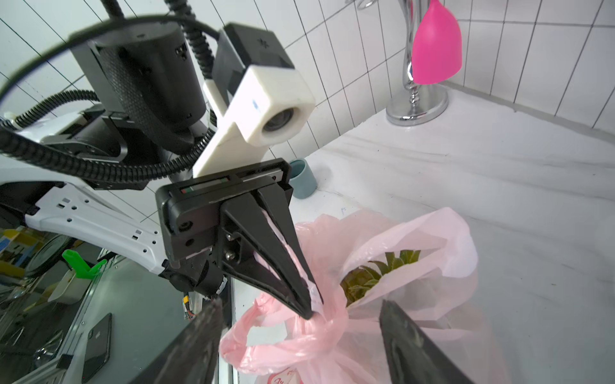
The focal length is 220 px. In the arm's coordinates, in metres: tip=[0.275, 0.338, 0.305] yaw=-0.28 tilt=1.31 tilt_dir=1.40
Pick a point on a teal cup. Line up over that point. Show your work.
Teal cup: pixel (301, 179)
Spot straight below the gripper: (327, 342)
Gap right in the image: about -0.084 m
Gap up in the image: about 0.368 m
Image right, in the arm's axes = (cos(yaw), sin(yaw)) = (cos(-0.28), sin(-0.28)) = (0.961, -0.276)
Image up, in the arm's axes = (-sin(yaw), cos(yaw)) = (0.276, 0.961)
Move = gap right * image right + gap up * image up = -0.084 * (0.961, -0.276) + 0.368 * (0.276, 0.961) = (0.021, 0.377) m
Goal = tip + move = (0.275, 0.338) + (0.021, 0.377) = (0.296, 0.715) m
Length of the move = sqrt(0.021^2 + 0.377^2) = 0.378 m
Lined up before moving (within 0.02 m)? 0.378 >= 0.02, so no
